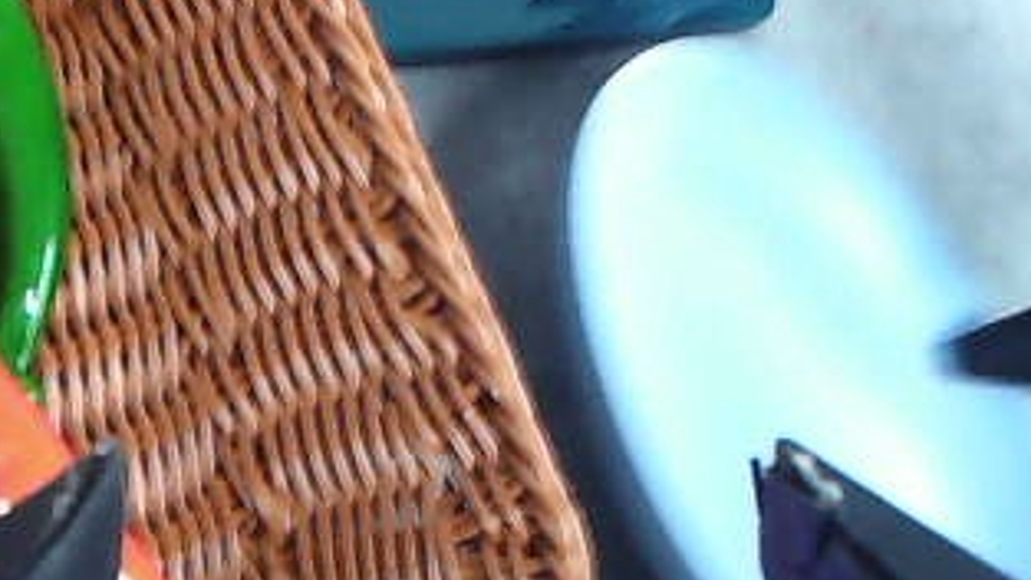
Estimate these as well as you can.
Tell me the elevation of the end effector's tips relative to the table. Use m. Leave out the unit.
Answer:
0.181
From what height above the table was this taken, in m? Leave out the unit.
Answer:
0.276
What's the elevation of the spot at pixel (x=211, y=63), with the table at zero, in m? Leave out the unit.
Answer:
0.036
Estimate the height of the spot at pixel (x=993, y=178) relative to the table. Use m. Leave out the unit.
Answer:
0.000
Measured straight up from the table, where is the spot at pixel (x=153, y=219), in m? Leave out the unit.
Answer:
0.016
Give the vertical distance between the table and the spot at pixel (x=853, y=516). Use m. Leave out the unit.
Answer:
0.220
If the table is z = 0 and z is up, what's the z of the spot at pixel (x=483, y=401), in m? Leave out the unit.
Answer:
0.059
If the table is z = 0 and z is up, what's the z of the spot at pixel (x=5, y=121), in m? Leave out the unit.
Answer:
0.035
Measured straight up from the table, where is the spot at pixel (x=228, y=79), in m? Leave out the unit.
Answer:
0.038
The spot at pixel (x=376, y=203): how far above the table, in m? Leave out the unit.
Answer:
0.056
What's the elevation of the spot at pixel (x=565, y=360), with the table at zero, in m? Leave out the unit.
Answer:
0.000
